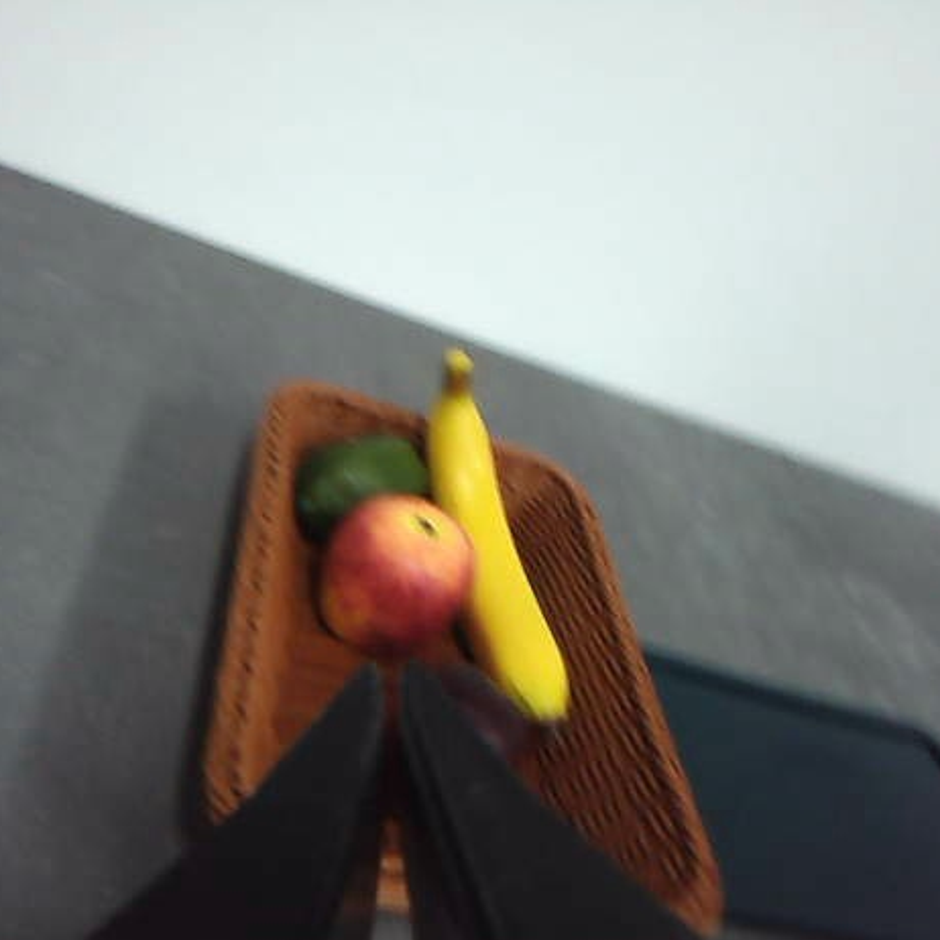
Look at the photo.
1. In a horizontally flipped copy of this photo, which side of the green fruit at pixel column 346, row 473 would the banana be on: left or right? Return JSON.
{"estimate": "left"}
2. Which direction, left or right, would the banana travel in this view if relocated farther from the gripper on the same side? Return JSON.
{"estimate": "right"}
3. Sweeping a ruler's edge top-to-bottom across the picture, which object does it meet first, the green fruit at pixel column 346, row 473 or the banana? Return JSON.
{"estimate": "the green fruit"}
